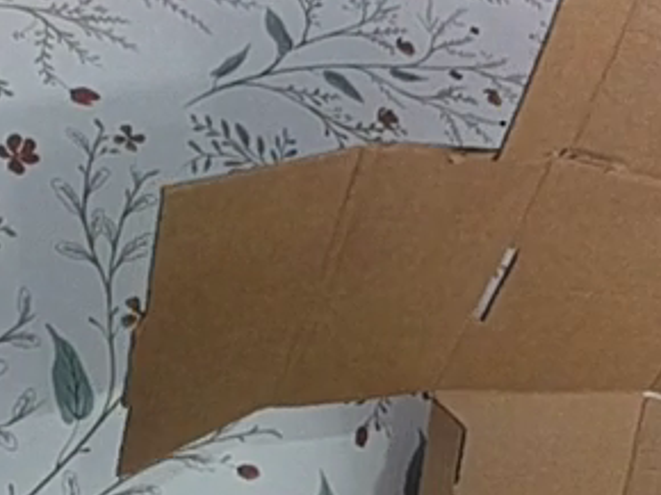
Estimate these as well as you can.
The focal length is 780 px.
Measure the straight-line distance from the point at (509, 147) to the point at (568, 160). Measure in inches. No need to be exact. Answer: They're about 1in apart.
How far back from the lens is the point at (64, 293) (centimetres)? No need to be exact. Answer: Roughly 27cm from the viewpoint.
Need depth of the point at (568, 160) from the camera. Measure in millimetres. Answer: Maybe 219mm.
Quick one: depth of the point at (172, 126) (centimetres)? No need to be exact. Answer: I'd say 32cm.
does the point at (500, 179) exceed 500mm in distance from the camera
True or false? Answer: false
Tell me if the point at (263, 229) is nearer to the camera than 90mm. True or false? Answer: false
